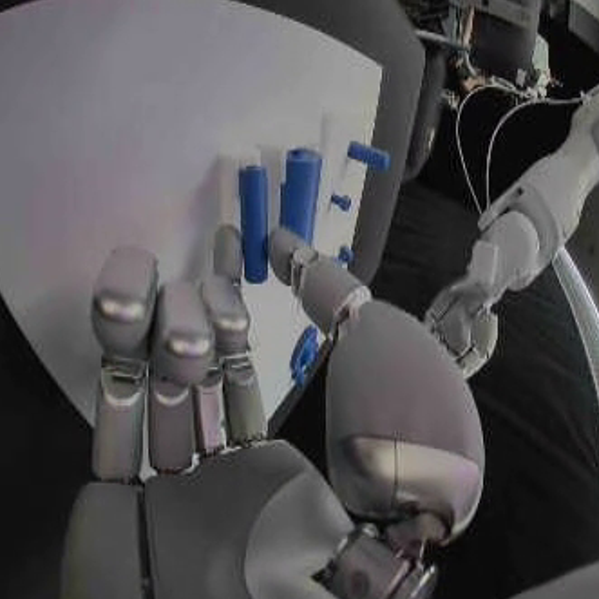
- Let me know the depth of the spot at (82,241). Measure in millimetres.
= 71
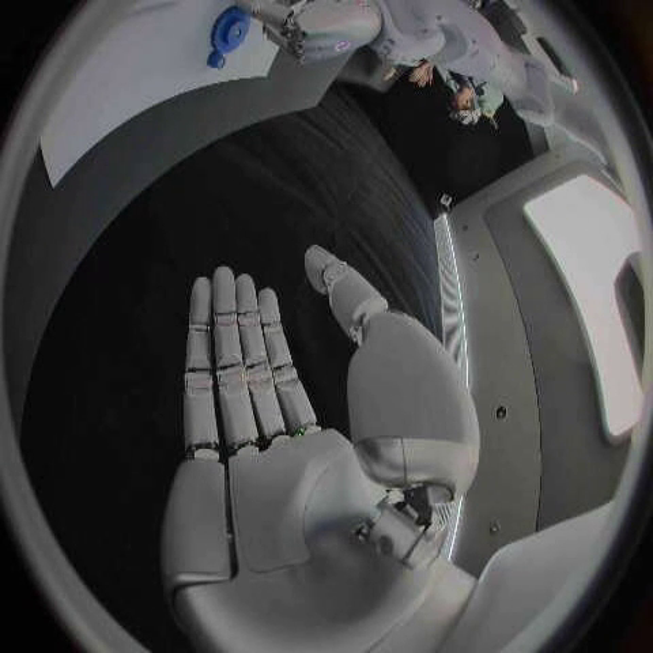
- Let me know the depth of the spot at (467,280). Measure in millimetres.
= 1902
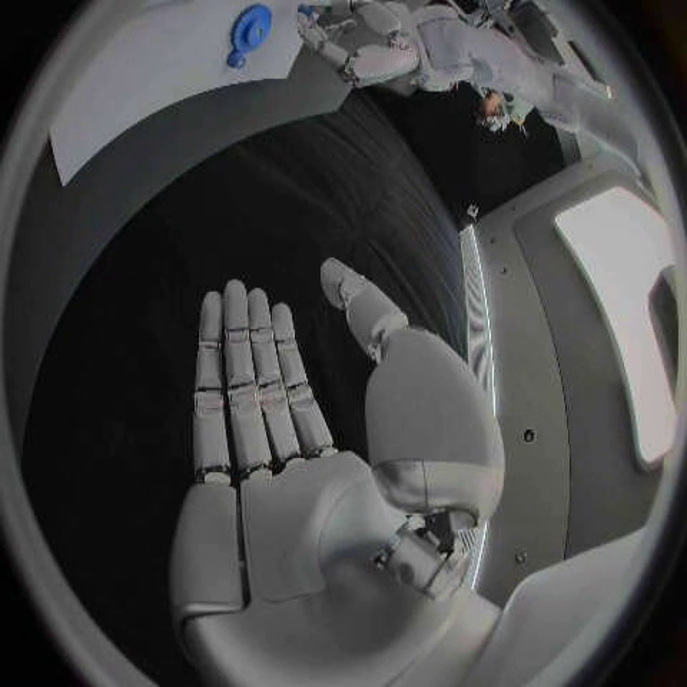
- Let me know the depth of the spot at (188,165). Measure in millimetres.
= 210
